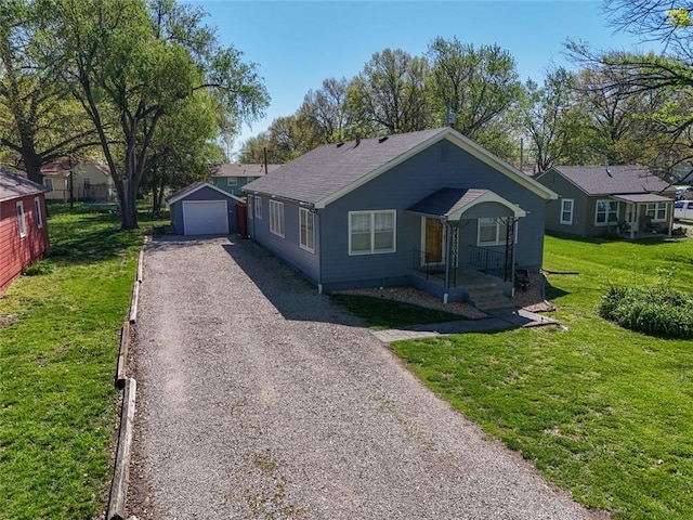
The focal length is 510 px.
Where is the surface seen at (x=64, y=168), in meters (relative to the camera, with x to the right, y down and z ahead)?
(-29.16, -9.46, 52.50)

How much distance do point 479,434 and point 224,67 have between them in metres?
26.7

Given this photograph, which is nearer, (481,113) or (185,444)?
(185,444)

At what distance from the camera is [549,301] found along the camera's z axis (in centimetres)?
1510

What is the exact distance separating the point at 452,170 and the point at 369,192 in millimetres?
2925

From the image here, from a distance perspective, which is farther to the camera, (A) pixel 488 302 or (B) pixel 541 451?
(A) pixel 488 302

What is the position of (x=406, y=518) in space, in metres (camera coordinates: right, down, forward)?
(0.66, 2.84, 5.59)

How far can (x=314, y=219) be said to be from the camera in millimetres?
15570

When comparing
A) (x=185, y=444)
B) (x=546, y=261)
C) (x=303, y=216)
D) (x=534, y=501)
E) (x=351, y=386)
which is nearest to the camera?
(x=534, y=501)

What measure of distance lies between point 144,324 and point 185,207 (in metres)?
17.2

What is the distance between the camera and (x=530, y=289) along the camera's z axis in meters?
16.2

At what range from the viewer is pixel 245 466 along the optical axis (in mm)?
6500

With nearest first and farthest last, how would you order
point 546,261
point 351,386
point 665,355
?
1. point 351,386
2. point 665,355
3. point 546,261

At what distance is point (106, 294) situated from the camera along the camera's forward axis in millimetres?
14992

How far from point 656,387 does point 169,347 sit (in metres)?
9.40

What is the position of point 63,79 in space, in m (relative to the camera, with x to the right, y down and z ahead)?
(-14.13, -9.00, 25.34)

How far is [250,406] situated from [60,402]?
3006 mm

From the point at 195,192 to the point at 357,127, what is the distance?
26.5 meters

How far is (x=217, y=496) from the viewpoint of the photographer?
5922 mm

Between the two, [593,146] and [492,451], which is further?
[593,146]

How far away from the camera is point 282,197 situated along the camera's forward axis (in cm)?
1844

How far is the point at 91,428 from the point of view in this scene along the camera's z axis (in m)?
7.32

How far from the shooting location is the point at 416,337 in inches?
455
